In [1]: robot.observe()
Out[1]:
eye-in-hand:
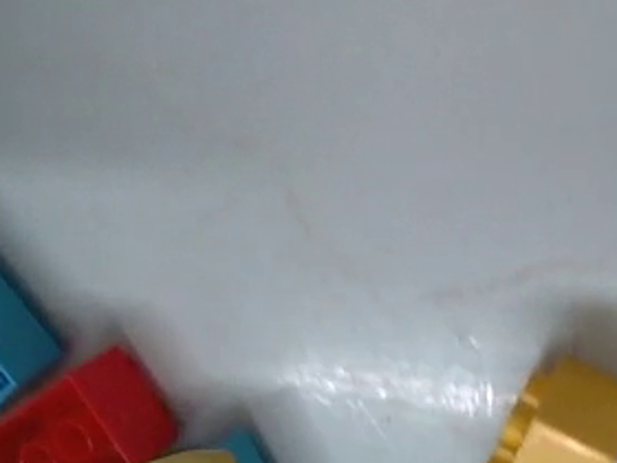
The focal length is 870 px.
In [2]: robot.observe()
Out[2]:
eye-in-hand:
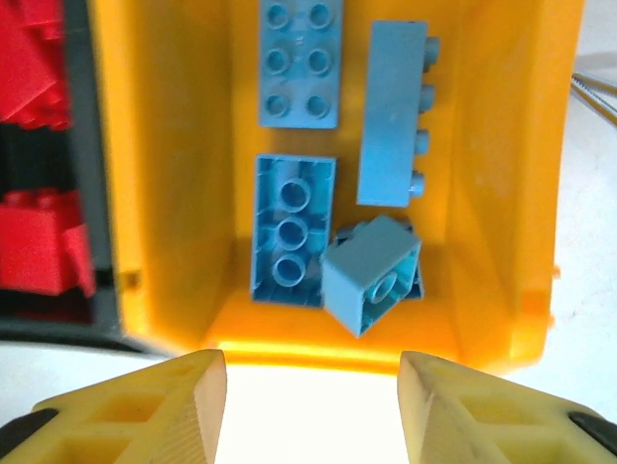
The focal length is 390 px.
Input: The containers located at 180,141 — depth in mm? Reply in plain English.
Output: Estimated at 131 millimetres.
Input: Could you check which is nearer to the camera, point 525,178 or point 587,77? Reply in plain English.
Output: Point 525,178 is in front.
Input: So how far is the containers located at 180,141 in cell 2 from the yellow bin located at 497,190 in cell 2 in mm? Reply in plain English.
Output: Roughly 102 millimetres in a straight line.
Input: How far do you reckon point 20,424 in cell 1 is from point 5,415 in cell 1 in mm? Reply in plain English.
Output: roughly 7 millimetres
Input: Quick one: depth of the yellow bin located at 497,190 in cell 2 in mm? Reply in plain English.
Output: Maybe 115 millimetres.
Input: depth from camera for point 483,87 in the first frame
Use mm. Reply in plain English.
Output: Close to 190 millimetres.
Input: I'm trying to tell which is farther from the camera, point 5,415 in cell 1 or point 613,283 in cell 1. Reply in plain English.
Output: Point 5,415 in cell 1, it's more distant.
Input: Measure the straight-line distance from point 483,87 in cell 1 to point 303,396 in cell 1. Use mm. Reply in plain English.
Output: Estimated: 98 millimetres.
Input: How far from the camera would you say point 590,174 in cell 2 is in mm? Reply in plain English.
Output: Point 590,174 in cell 2 sits about 163 millimetres away.
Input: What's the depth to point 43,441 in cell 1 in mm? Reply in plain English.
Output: It's about 255 millimetres away.
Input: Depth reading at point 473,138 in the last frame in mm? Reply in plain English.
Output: That's 138 millimetres.
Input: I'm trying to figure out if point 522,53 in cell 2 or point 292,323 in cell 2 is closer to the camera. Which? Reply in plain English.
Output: It looks like point 522,53 in cell 2 is nearer.
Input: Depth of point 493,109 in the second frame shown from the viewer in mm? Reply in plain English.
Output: 120 millimetres, roughly.
